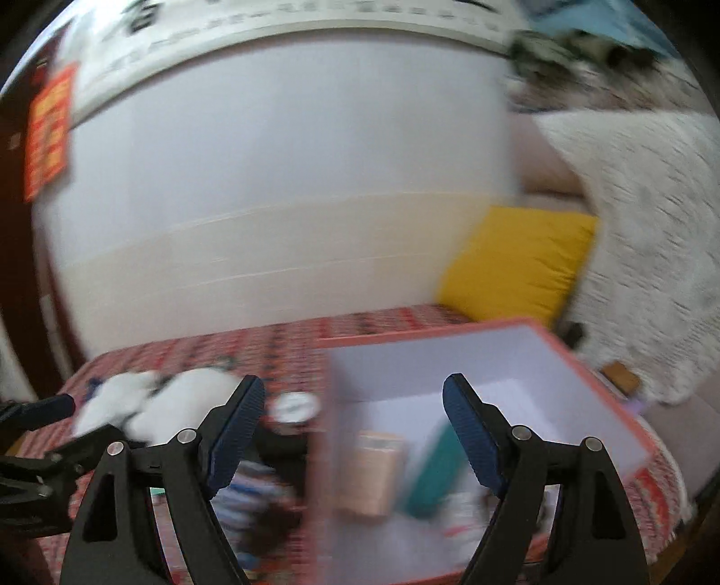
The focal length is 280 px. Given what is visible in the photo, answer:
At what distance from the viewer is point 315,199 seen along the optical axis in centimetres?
70.3

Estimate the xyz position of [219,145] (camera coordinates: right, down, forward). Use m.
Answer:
(-0.375, -0.434, 0.608)

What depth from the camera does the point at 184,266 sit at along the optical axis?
0.711 metres

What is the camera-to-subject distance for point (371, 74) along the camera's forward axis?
0.587 metres

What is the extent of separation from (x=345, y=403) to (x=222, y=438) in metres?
0.367

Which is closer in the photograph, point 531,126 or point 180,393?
point 180,393

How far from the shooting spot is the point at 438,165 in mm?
708

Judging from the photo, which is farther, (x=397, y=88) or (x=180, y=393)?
(x=397, y=88)

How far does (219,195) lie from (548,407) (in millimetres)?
877

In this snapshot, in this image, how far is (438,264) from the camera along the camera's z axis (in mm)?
813

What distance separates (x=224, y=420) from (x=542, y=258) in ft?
2.178

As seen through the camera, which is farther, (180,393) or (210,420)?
(180,393)

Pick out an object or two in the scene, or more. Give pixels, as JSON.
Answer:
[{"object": "box", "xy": [599, 392]}]

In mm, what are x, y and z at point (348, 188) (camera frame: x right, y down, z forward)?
(-19, -308, 703)

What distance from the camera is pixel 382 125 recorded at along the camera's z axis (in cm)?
65.0

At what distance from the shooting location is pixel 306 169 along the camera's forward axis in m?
0.671

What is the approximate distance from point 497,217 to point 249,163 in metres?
0.712

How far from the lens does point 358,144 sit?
0.663m
